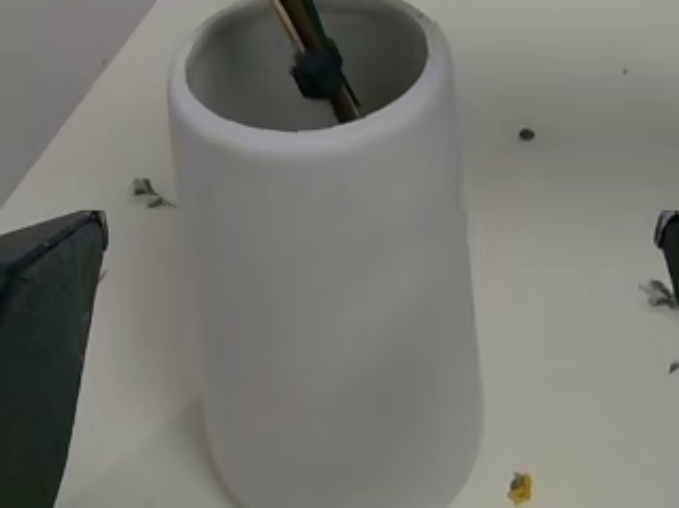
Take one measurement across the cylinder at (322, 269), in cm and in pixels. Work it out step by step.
Real size ≈ 6.1 cm
Edge pixels: (192, 280), (467, 257)
Size in pixels = √((467 − 192)² + (280 − 257)²) = 276 px
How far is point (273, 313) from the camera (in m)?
0.170
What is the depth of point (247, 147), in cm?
14.9
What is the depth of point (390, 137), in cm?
14.9
